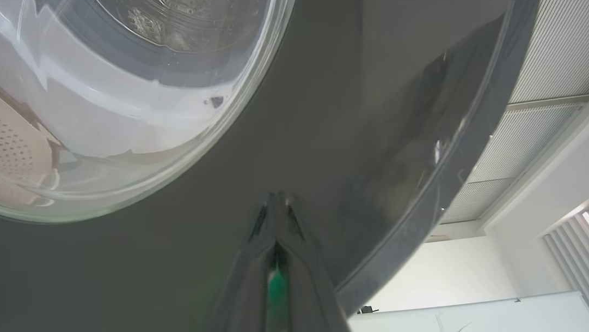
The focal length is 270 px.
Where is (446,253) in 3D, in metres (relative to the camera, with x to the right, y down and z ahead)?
(1.477, 0.857, 2.618)

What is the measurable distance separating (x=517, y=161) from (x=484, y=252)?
92.4 cm

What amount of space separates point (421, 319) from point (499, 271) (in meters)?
1.686

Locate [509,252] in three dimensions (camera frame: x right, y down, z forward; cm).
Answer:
(198.7, 79.6, 248.4)

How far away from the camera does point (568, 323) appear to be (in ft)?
4.115

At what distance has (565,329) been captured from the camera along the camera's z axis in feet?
4.083

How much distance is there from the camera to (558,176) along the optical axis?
2.080 metres

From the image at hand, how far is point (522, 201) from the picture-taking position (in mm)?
2391

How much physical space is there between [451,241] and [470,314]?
1593 mm

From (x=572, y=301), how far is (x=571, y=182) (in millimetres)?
1095

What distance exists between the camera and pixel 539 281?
2.162m

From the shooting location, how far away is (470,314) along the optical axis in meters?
1.305

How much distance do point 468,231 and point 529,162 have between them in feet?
2.906

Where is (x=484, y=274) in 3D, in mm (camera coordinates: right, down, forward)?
(1718, 984, 2427)

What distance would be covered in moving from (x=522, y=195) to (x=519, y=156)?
40.0 centimetres

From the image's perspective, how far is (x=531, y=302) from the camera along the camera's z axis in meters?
1.305

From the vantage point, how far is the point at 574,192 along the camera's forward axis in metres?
1.954

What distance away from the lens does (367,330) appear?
4.259 ft
